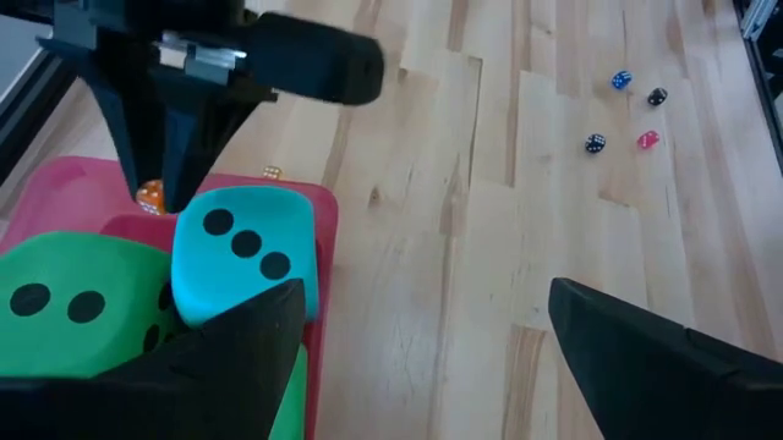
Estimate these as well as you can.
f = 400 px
Input: Do we move right or left to line up with the die at (242, 249)? Use a full sentence.
Output: The lateral correction needed for the die at (242, 249) is to the left.
Input: Along the gripper's pointing direction, would the die at (242, 249) lie beyond a 20 centimeters advance?
Output: no
